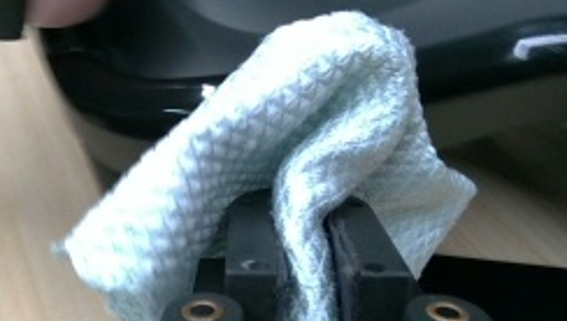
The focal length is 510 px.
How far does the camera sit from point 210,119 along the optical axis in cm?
8.5

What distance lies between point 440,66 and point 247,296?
7.9cm

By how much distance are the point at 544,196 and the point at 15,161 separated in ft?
0.83

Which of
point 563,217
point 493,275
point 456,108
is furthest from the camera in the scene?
point 563,217

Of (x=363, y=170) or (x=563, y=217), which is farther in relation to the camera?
(x=563, y=217)

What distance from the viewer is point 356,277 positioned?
0.07 meters

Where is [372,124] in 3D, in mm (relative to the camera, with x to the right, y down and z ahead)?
(15, -6, 88)

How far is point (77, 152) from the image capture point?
0.825ft

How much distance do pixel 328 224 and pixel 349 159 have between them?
0.01 m

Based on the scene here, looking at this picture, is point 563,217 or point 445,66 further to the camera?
point 563,217

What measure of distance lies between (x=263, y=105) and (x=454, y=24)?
0.225 feet

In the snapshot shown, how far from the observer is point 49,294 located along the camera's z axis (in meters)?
0.20

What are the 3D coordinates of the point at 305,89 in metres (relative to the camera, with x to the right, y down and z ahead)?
(0.003, -0.011, 0.084)

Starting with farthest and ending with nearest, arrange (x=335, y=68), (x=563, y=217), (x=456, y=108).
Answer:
(x=563, y=217) → (x=456, y=108) → (x=335, y=68)

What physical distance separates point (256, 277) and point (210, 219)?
0.075 ft

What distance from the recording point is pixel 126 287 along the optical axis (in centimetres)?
8.4

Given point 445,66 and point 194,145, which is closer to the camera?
point 194,145

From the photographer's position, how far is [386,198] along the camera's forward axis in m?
0.11

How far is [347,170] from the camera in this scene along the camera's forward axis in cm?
9.1

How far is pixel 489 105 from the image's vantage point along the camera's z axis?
0.12m

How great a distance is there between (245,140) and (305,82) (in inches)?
0.55

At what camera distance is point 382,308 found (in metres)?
0.07

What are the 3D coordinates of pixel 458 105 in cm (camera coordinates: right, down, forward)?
(4.0, -1.2, 11.9)
